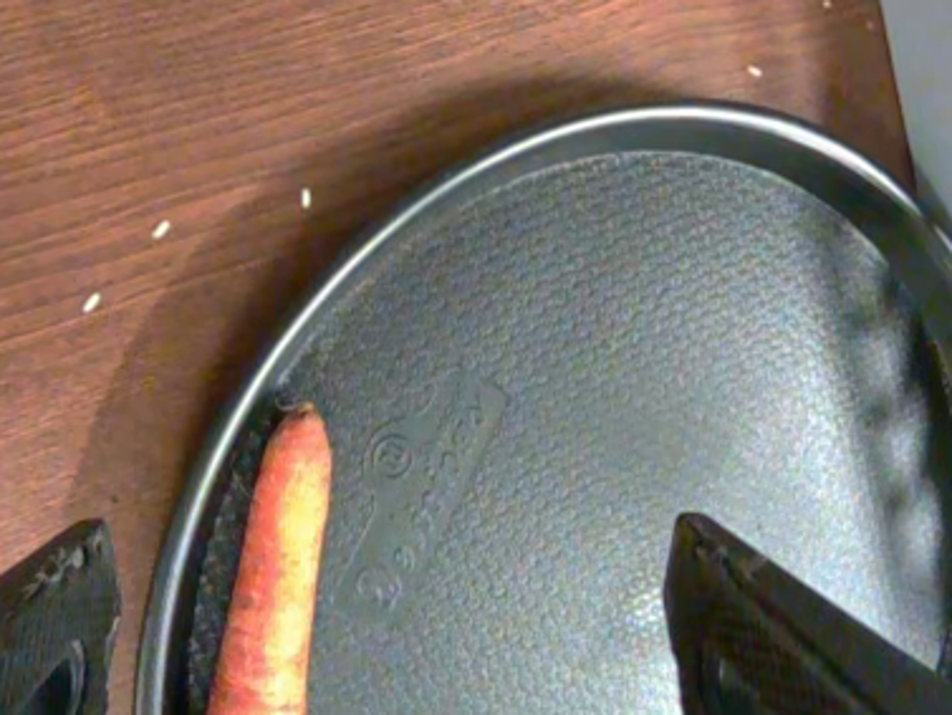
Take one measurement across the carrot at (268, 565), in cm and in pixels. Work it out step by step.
Actual size ≈ 2.3 cm
Edge pixels: (240, 562), (320, 571)
Size in the image = √((320 − 240)² + (571 − 562)²) = 81 px
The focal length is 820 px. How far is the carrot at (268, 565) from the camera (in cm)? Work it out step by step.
Depth = focal length × actual size ÷ size in the image = 820 × 2.3 ÷ 81 = 23.3 cm
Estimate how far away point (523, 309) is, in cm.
27.4
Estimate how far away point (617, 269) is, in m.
0.285
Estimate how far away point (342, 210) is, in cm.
25.4
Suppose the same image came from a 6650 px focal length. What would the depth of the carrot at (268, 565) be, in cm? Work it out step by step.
Depth = focal length × actual size ÷ size in the image = 6650 × 2.3 ÷ 81 = 188.8 cm
